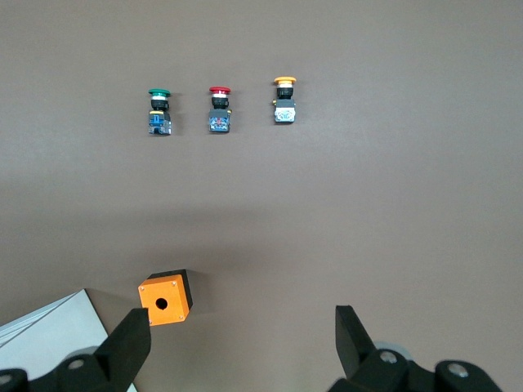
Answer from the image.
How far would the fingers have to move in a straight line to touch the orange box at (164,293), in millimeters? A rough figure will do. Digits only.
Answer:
450
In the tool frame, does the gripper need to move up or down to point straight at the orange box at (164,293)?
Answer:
down
